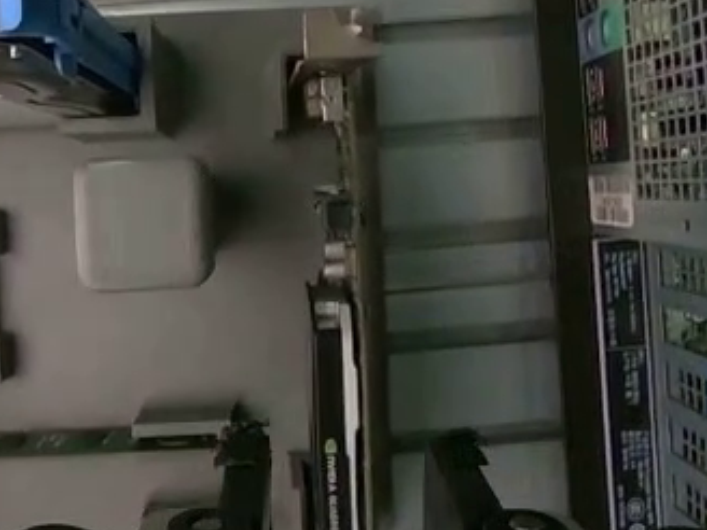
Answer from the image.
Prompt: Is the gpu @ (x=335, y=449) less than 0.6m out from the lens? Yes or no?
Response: yes

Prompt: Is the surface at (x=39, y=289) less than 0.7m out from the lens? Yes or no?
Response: yes

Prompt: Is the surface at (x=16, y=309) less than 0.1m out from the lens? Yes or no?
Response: no

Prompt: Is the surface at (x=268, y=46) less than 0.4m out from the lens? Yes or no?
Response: yes

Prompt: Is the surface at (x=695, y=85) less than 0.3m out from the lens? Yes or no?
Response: yes

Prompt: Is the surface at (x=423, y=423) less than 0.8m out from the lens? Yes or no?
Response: yes

